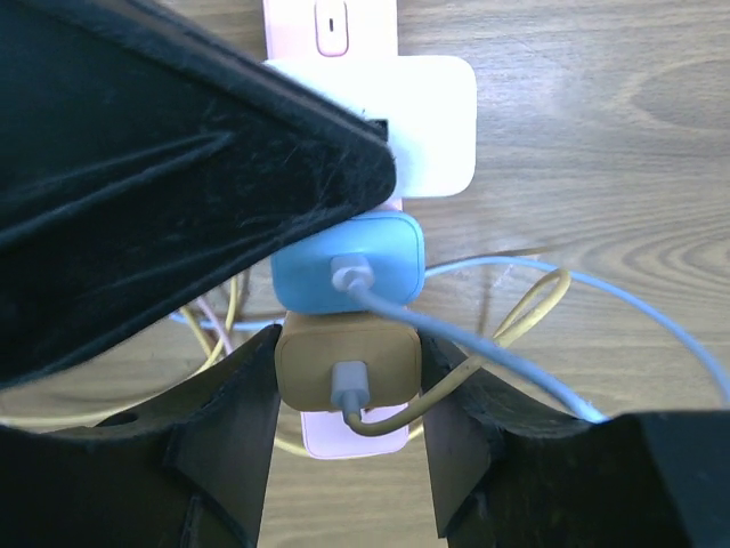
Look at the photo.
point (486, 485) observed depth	6.5 centimetres
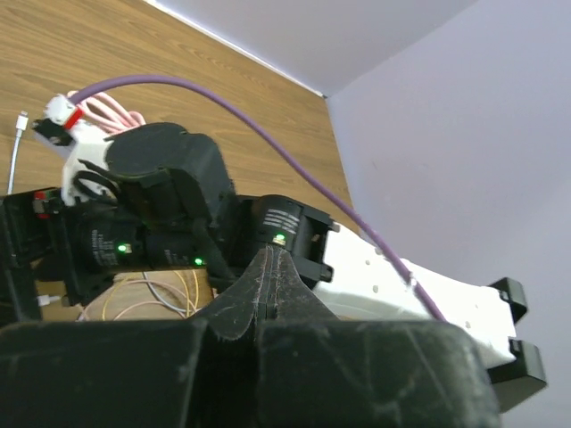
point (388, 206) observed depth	92.3 centimetres
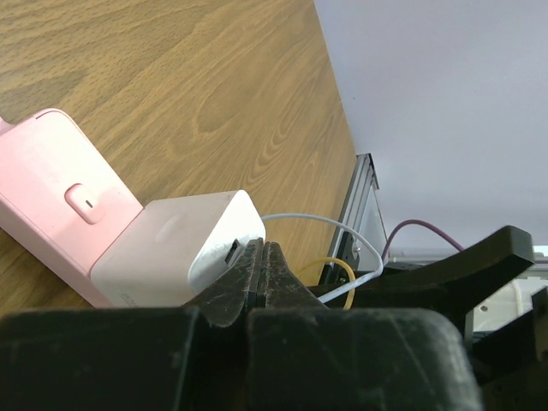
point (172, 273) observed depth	11.9 centimetres
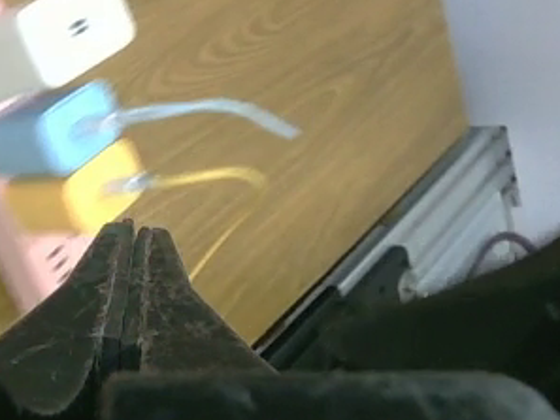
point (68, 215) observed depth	28.8 centimetres
